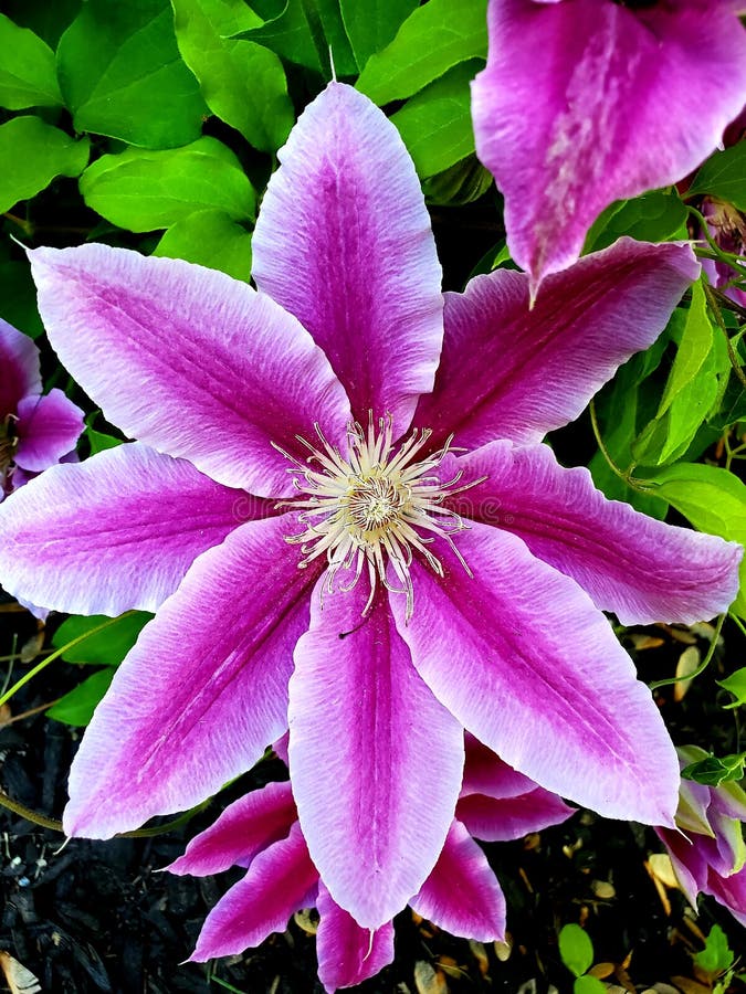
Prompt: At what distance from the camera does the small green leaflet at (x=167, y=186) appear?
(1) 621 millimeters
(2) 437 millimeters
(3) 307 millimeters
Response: 3

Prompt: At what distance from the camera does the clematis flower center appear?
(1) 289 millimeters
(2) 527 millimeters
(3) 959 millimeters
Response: 1

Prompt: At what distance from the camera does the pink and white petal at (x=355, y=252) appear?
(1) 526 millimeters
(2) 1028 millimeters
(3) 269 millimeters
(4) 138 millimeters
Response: 3

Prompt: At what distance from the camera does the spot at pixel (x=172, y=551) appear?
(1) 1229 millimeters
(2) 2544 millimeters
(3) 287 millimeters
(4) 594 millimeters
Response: 3

